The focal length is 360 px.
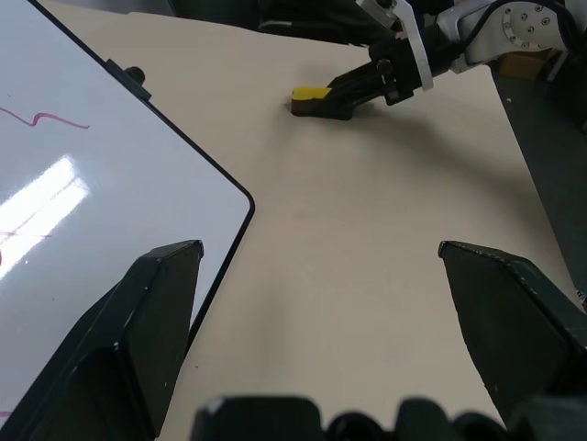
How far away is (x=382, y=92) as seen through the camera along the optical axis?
0.39 metres

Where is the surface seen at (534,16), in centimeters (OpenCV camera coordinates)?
(20.3, -17.4, 30.2)

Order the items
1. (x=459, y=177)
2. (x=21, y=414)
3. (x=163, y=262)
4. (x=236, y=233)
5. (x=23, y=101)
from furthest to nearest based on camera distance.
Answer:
1. (x=459, y=177)
2. (x=236, y=233)
3. (x=23, y=101)
4. (x=163, y=262)
5. (x=21, y=414)

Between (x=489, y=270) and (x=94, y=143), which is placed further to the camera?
(x=94, y=143)

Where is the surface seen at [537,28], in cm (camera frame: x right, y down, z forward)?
(20.8, -16.5, 30.5)

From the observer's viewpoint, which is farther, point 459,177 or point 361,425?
point 459,177

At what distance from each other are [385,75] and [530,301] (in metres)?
0.35

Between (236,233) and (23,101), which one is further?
(236,233)

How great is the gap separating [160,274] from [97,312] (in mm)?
13

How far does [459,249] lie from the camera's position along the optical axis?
0.09 m

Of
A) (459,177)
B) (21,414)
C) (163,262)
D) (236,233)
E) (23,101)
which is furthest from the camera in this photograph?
(459,177)

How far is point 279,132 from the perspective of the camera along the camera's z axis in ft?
1.30

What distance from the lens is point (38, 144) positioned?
0.589 ft

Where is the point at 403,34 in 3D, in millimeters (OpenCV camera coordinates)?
(107, -184, 352)

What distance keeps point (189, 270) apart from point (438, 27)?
0.36 m

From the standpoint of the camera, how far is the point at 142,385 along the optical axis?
0.06 metres

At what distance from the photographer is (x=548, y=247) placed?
1.004 feet

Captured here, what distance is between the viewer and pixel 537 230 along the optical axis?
32.0 cm

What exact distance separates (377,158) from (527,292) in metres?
0.32

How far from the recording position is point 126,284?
6.8cm

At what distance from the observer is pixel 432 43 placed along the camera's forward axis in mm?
349

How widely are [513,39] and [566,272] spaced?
208 millimetres

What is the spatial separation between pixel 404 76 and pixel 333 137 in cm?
9.4
